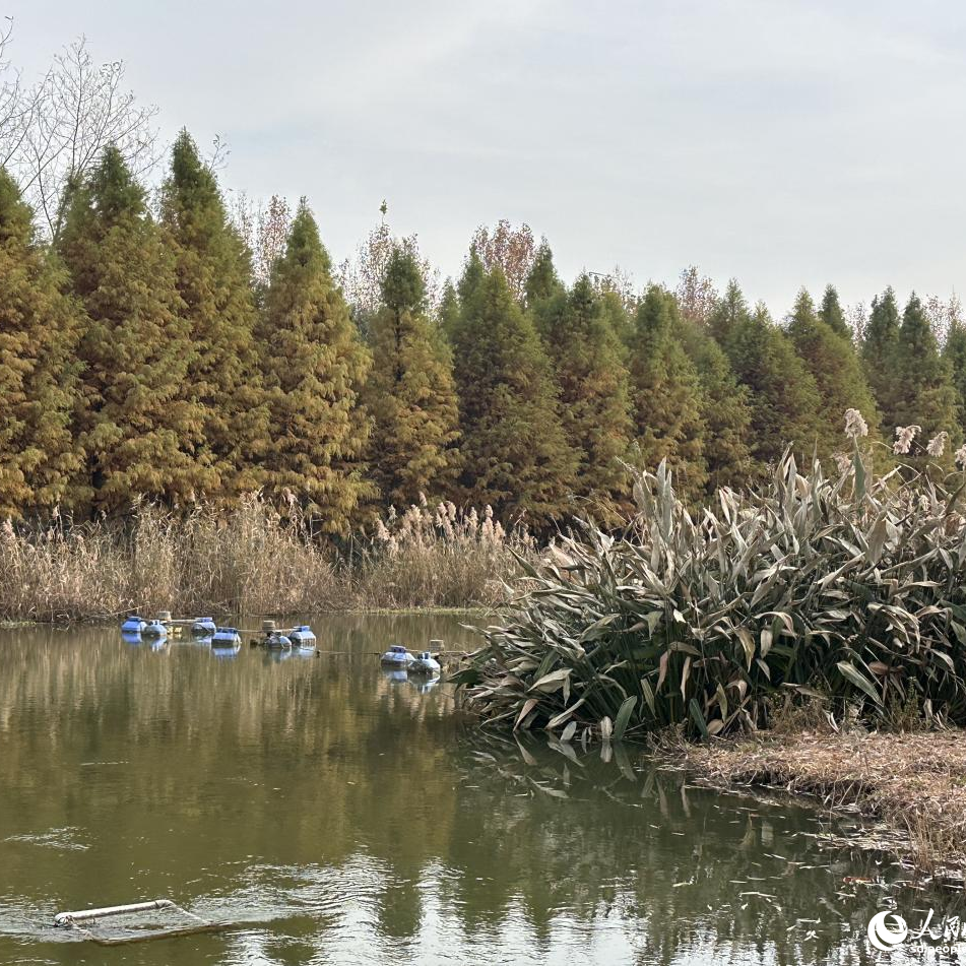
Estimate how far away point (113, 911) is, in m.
4.35
